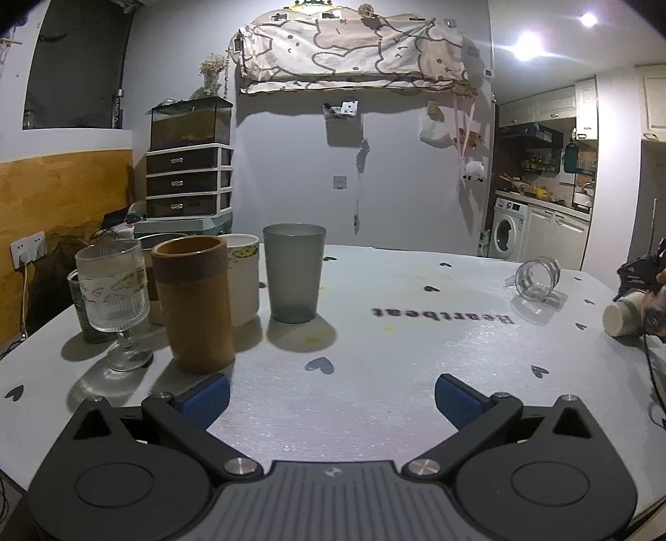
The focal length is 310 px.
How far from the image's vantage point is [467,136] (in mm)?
1060

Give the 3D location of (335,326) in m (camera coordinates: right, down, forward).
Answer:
(0.004, 0.027, 0.373)

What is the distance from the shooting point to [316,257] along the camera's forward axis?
0.354m

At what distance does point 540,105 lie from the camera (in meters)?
1.861

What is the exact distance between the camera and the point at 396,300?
449mm

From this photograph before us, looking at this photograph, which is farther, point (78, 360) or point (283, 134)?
point (283, 134)

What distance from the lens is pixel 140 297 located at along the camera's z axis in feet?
0.823

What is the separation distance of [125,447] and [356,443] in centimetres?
18.1

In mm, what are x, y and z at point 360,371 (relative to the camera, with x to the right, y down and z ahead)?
(27, 64, 293)

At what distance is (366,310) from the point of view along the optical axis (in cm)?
41.7

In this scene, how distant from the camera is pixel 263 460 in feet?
0.627

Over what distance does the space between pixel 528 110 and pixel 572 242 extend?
144.7 cm

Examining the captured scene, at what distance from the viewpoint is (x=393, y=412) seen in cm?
24.2

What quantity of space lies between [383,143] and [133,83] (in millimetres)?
1236

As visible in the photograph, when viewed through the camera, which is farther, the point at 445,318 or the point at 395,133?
the point at 395,133

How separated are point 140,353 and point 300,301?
195 mm

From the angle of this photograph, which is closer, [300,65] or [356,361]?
[356,361]

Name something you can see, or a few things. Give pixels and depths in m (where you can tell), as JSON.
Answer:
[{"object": "white mug", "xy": [244, 283], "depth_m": 0.335}, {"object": "brown cylinder cup", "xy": [195, 304], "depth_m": 0.242}, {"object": "ribbed stemmed glass", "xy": [113, 300]}, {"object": "grey tumbler", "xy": [294, 273], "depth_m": 0.348}, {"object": "clear glass mug", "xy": [537, 278]}]
